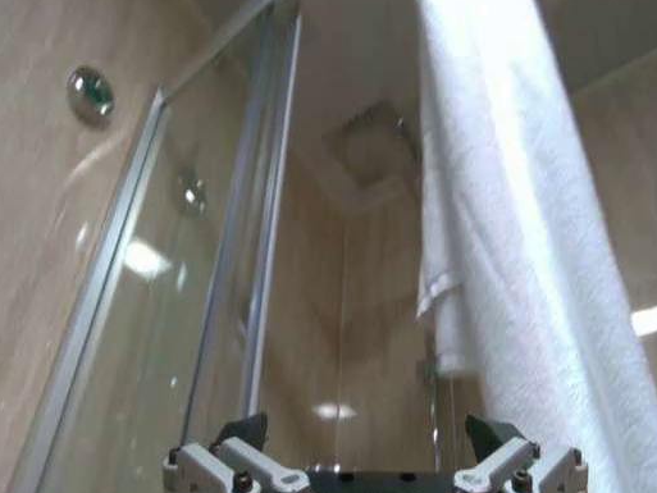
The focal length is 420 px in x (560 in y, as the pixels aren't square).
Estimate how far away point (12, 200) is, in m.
0.732
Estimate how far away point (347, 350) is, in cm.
145.4
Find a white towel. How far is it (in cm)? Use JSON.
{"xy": [523, 293], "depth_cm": 38.9}
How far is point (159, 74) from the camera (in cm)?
105.3
